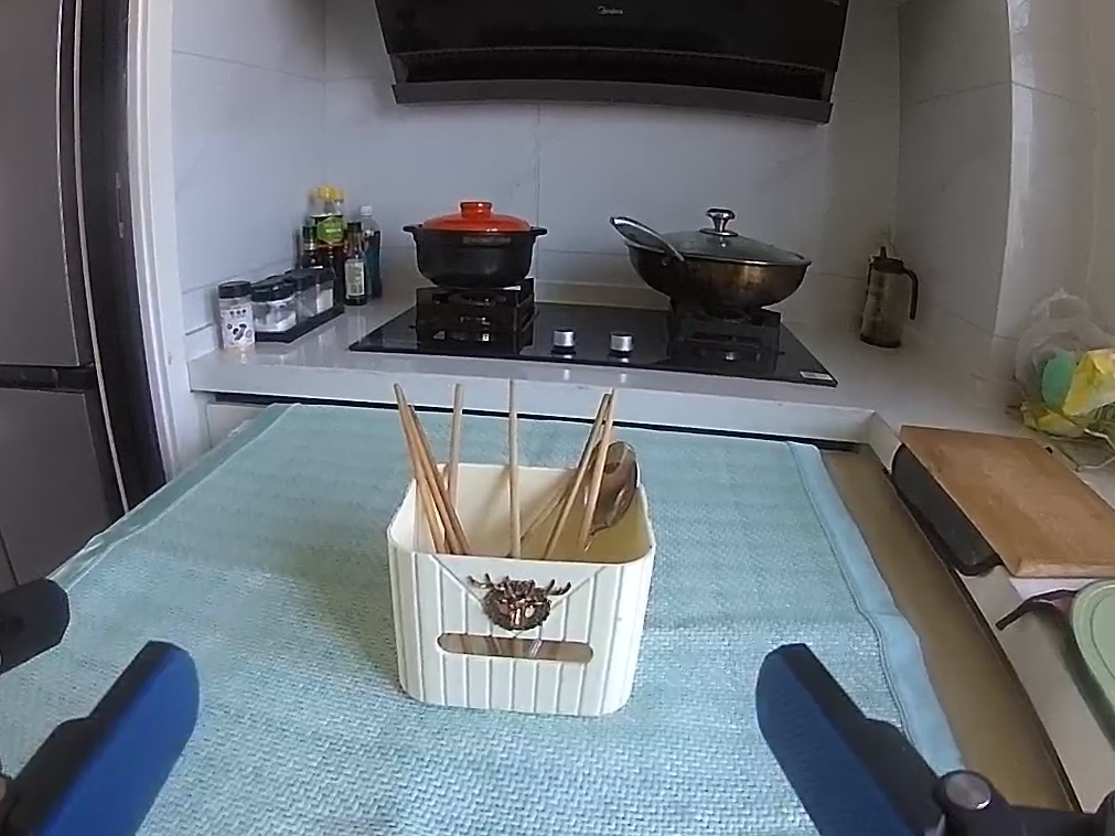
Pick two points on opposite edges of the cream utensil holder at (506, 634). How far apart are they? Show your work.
Physical size: about 15.6 cm
Edge pixels: (390, 576), (647, 602)
Apparent size = sqrt((647 - 390)^2 + (602 - 576)^2) = 258 px
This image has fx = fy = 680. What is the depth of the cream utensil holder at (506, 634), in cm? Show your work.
Distance = focal length * physical size / apparent size = 680 * 15.6 / 258 = 41.1 cm
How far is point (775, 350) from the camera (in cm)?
104.5
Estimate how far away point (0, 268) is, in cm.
98.3
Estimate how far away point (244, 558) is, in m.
0.606
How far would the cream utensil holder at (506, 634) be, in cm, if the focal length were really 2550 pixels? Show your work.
Distance = focal length * physical size / apparent size = 2550 * 15.6 / 258 = 154.2 cm
